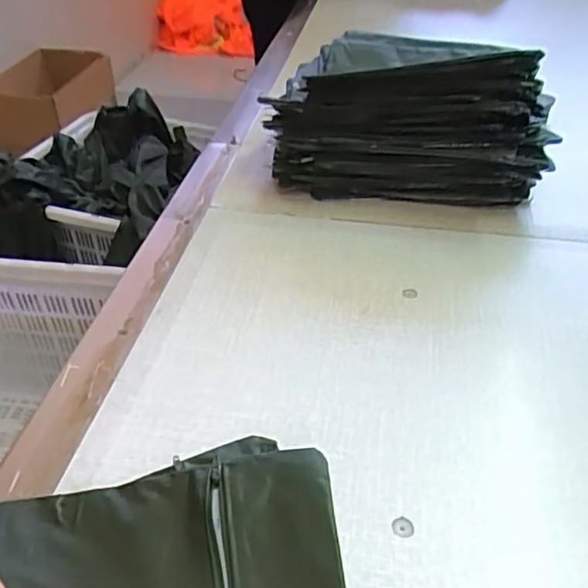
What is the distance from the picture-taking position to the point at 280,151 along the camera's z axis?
0.704 m

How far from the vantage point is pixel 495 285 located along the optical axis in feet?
1.894

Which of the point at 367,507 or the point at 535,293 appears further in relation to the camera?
the point at 535,293

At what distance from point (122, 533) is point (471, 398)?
10.70 inches

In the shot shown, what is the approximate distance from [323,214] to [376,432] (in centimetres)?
30.6

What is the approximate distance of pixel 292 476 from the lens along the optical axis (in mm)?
364

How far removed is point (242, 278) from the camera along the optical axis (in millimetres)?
583

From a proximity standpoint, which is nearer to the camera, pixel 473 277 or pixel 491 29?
pixel 473 277

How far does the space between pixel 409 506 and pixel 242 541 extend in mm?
119

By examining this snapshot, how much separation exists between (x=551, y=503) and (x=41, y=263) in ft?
3.808

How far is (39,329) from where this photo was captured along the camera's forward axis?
1.366 meters

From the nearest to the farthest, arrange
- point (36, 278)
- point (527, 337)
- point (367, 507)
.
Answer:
point (367, 507) → point (527, 337) → point (36, 278)

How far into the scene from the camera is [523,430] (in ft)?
1.437

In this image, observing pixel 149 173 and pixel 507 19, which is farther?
pixel 149 173

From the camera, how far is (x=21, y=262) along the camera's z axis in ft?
4.209

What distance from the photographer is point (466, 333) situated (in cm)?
52.3

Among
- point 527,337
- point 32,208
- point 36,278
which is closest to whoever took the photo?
point 527,337

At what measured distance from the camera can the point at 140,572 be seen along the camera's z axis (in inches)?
13.81

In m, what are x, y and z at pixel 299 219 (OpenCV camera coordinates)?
(0.006, -0.085, 0.671)

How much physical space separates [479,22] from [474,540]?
1300 mm

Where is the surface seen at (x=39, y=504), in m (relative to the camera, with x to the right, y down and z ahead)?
(-0.165, 0.136, 0.383)

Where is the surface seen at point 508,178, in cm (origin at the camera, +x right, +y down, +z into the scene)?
(23.6, -12.7, 65.0)

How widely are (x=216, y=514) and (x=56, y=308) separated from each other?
1089 millimetres
